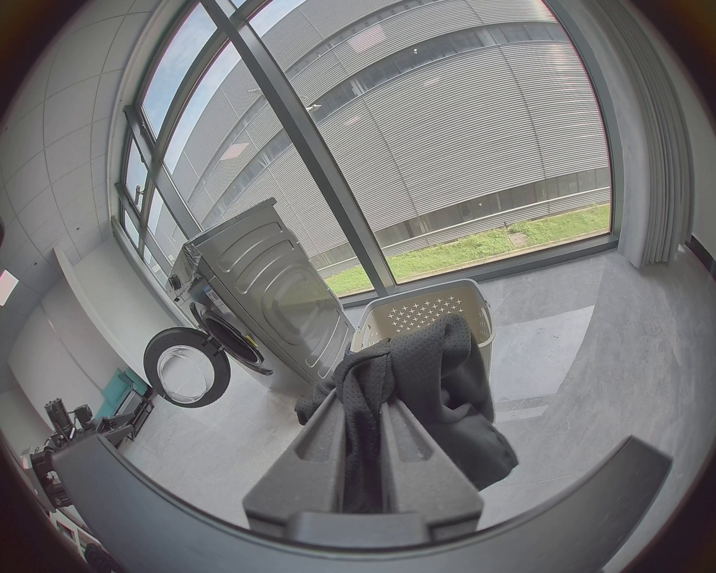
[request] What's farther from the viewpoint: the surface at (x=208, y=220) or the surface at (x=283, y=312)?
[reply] the surface at (x=208, y=220)
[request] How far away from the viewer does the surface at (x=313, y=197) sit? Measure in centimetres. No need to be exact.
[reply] 101 cm
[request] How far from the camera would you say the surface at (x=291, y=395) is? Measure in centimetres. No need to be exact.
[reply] 93 cm
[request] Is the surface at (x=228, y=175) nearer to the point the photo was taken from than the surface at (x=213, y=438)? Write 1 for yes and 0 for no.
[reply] 0
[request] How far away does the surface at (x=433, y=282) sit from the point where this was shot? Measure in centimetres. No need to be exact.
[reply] 107 cm
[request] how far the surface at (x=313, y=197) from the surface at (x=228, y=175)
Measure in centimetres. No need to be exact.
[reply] 73 cm
